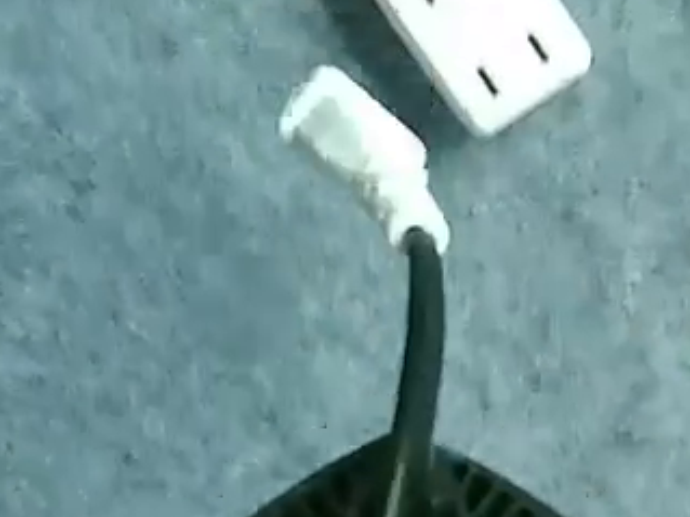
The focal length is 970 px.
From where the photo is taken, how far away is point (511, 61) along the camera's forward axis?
0.185m

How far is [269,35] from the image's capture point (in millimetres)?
207

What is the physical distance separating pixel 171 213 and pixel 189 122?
0.065ft

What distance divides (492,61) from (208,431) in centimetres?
10.4

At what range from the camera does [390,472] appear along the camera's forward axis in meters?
0.119

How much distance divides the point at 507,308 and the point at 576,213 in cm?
2.6

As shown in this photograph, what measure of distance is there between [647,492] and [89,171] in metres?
0.142

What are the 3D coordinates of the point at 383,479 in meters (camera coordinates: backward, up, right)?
(-0.118, -0.027, 0.005)

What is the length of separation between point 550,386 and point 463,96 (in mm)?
71

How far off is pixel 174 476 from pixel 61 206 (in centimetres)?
6.5

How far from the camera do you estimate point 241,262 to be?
0.711 ft

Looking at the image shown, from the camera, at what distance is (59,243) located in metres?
0.218

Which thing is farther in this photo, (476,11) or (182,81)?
(182,81)

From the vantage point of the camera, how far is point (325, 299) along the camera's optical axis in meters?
0.217

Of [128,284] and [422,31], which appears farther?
[128,284]

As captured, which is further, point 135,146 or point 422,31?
point 135,146

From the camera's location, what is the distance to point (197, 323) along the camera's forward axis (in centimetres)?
22.0

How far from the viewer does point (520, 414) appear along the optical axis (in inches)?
8.59

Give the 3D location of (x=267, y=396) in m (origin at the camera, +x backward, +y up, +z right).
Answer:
(-0.222, -0.031, -0.017)

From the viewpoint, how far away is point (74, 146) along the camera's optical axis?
21.3cm

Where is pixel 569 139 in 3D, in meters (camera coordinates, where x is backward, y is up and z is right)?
(-0.206, 0.026, 0.048)
